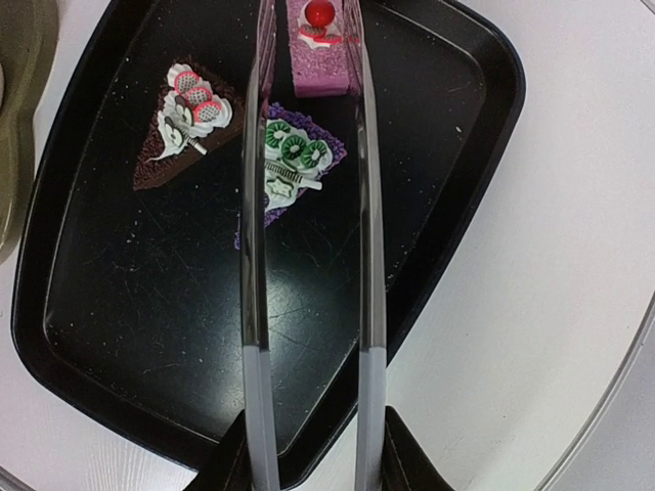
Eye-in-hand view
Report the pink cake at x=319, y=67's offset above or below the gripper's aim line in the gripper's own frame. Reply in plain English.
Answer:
The gripper's vertical error to the pink cake at x=319, y=67, expressed in its own frame, is 0.10 m up.
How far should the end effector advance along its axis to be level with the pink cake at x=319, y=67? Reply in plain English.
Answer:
For the fingertips to be even with the pink cake at x=319, y=67, the arm must advance 0.11 m.
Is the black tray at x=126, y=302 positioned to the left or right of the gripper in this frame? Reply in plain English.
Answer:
Measured against the claw, the black tray at x=126, y=302 lies left.
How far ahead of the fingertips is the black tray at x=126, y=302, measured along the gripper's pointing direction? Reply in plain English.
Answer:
Moving straight along its axis, the tool tip reaches the level of the black tray at x=126, y=302 after 0.11 m.
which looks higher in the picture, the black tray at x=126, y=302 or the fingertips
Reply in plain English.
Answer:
The black tray at x=126, y=302 is higher in the picture.
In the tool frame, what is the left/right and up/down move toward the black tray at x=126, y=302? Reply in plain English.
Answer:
Aligning the claw with the black tray at x=126, y=302 in the end effector's frame takes 0.13 m left and 0.04 m down.
